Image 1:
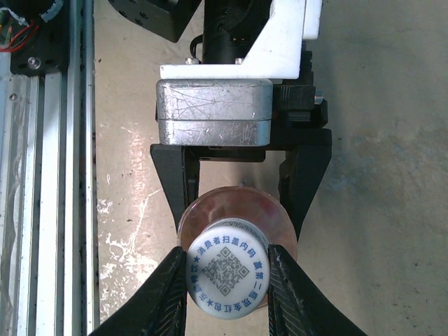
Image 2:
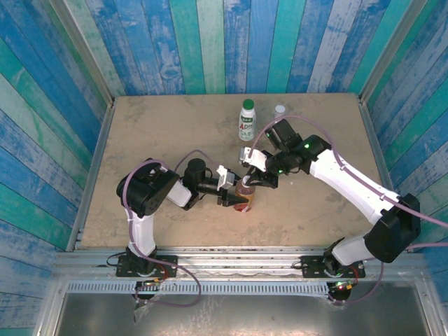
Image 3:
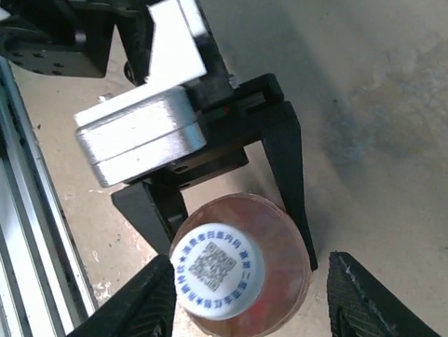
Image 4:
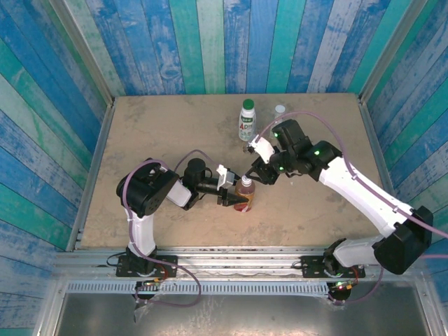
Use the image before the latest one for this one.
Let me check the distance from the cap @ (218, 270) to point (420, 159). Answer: 23.5 centimetres
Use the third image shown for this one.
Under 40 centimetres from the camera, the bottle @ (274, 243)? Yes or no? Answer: yes
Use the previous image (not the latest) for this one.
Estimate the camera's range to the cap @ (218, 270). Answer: 11.9 centimetres
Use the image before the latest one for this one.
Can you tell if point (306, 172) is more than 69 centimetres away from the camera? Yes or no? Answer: no
